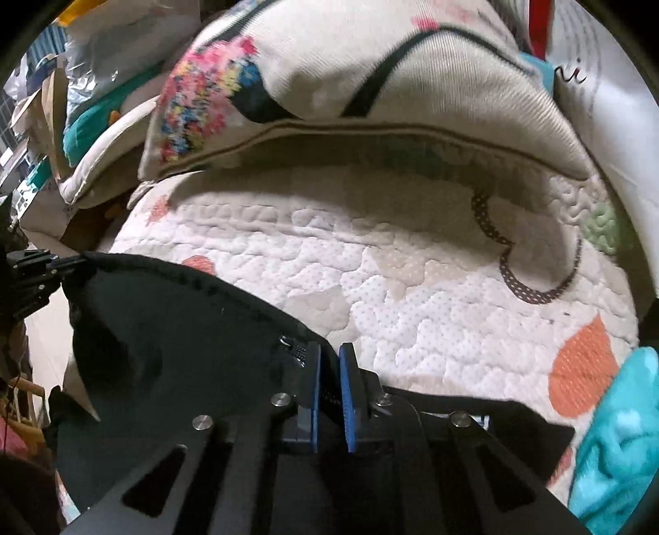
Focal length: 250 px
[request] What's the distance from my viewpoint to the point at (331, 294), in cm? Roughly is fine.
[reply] ~18 cm.
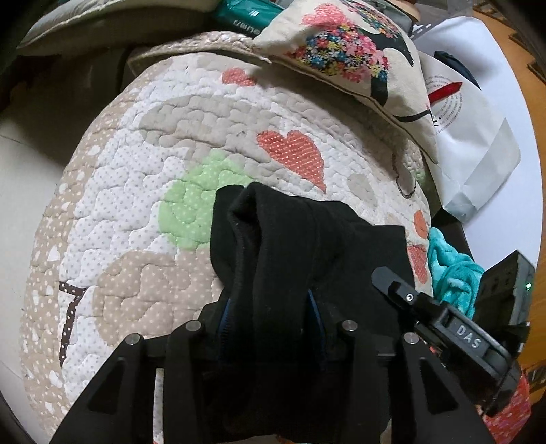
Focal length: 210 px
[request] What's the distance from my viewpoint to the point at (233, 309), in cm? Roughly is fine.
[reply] ~8 cm.
